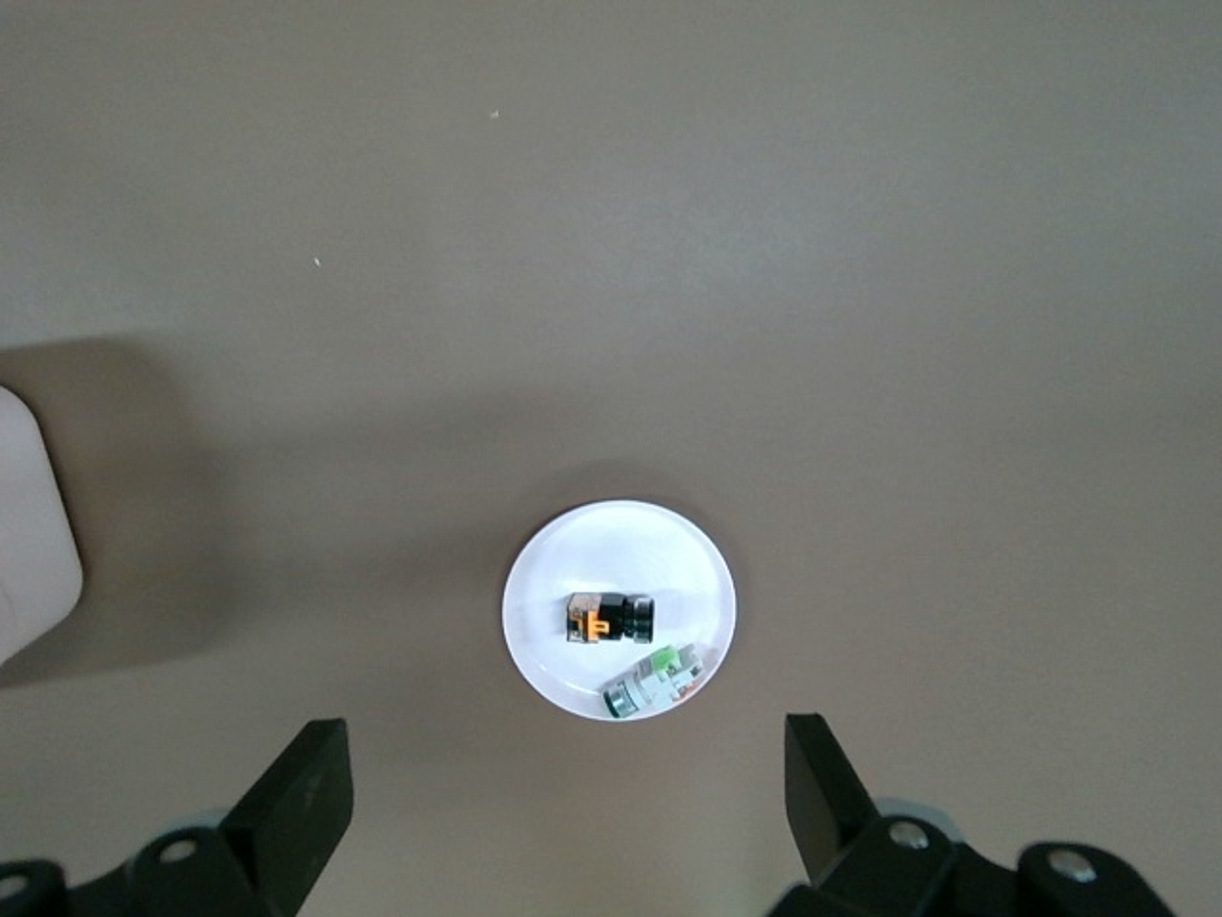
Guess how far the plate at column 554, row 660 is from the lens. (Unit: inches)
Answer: 23.5 inches from the camera.
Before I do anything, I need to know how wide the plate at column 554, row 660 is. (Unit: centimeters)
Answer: Looks like 18.6 centimeters.
